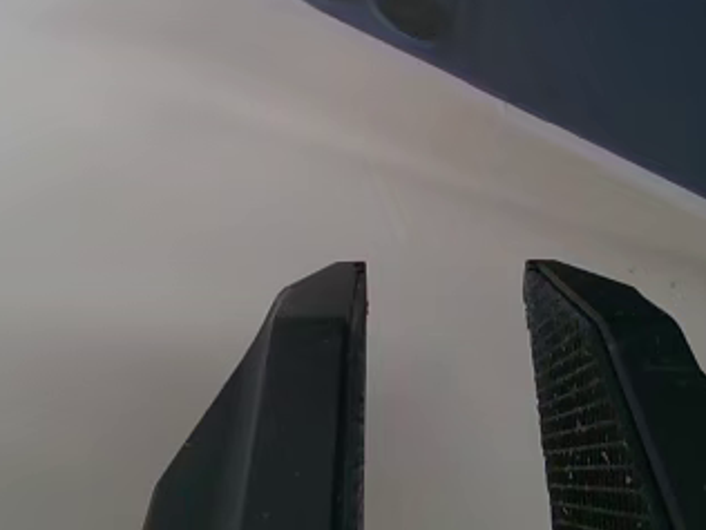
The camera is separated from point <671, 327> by 7.6 centimeters.
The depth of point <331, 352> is 7.6 centimeters.
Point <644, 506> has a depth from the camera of 6.2 centimeters.
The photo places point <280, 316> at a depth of 7.9 centimeters.
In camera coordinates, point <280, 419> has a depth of 6.9 centimeters.
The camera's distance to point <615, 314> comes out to 7.8 centimeters.
